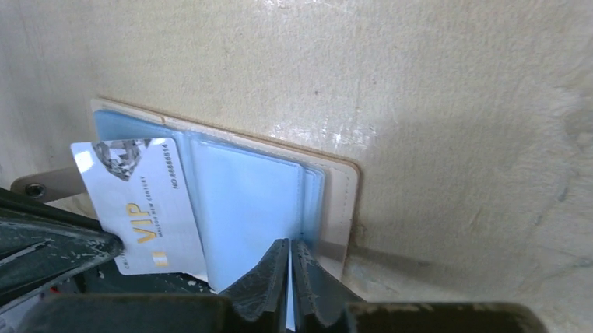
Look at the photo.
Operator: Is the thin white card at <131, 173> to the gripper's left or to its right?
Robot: Left
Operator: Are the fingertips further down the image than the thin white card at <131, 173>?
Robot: Yes
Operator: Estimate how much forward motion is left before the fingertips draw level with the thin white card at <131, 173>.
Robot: Approximately 4 centimetres
